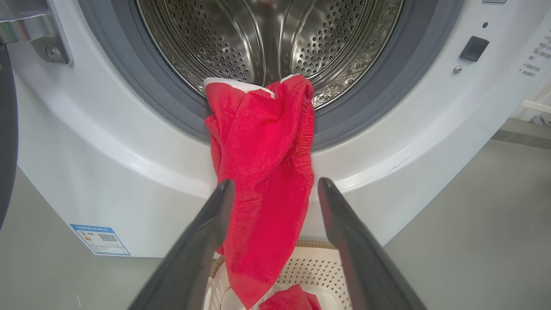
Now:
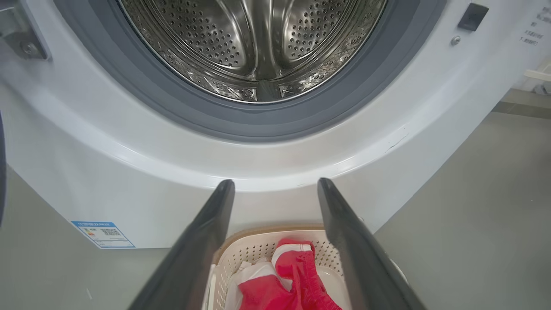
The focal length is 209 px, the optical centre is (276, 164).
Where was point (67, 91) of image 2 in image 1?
[83, 95]
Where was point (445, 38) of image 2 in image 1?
[447, 67]
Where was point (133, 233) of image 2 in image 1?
[129, 240]
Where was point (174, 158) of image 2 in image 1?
[179, 166]
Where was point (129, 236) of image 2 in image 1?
[126, 243]
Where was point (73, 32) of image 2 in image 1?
[96, 41]
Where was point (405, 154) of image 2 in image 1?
[406, 176]
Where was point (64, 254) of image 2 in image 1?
[58, 257]
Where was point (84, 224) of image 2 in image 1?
[82, 227]
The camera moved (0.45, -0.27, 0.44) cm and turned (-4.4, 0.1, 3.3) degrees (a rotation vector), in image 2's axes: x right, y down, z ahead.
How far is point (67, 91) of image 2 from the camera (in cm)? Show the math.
In image 1: (83, 95)
Lens distortion: too large to triangulate
Depth ≈ 22.6 cm
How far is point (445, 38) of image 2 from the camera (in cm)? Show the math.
In image 1: (447, 67)
Lens distortion: too large to triangulate
Depth ≈ 20.3 cm
